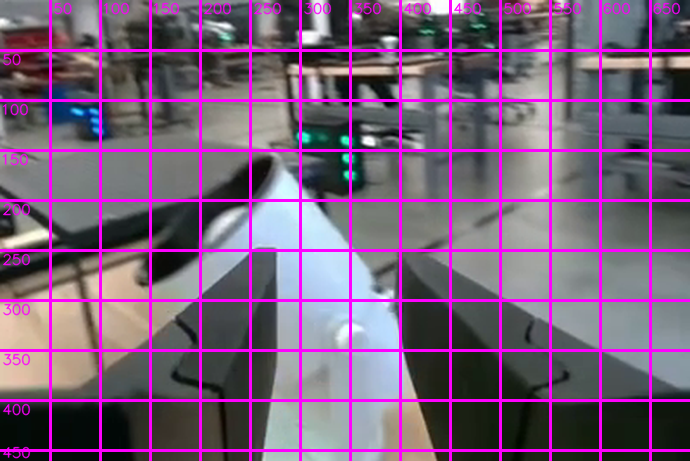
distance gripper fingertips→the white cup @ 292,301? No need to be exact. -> roughly 7 inches
